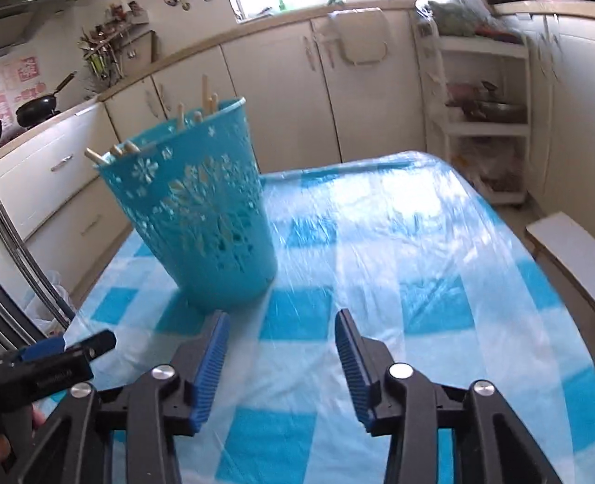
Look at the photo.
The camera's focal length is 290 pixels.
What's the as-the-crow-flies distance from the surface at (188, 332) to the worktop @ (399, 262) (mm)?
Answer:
198
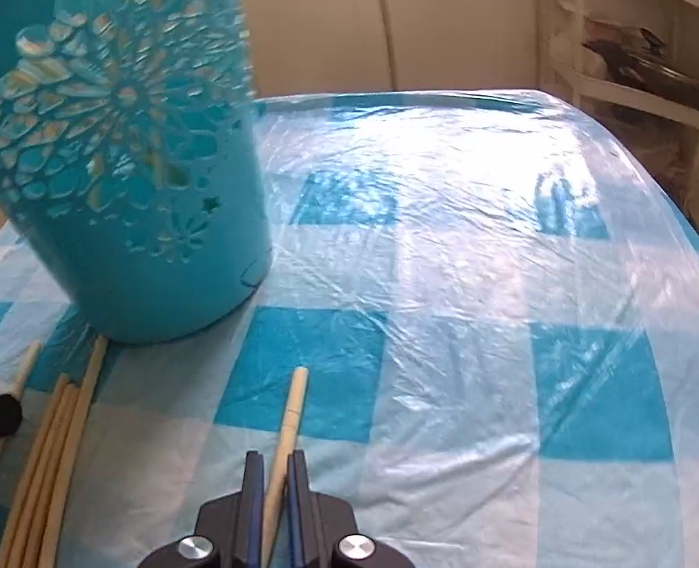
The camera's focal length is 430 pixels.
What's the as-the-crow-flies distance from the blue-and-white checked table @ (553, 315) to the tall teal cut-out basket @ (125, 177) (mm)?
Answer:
160
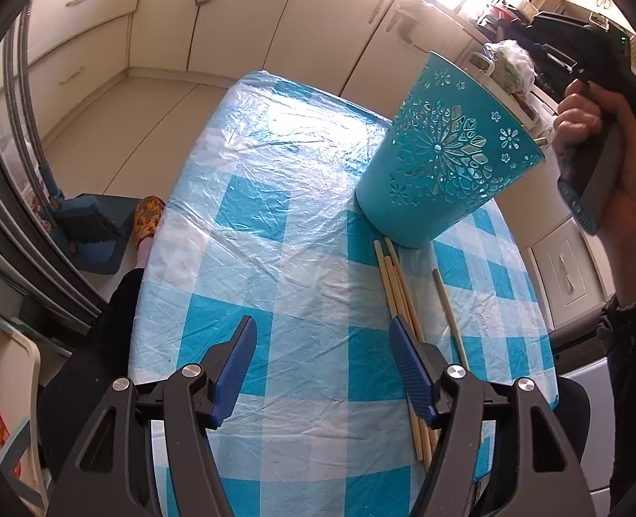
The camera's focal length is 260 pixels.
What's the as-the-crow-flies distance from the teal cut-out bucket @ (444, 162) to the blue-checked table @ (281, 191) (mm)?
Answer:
138
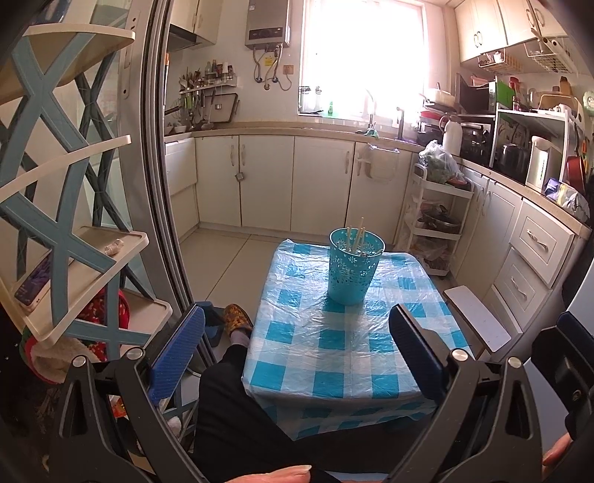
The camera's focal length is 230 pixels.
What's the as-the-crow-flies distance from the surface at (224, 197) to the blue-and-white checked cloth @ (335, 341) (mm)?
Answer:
1369
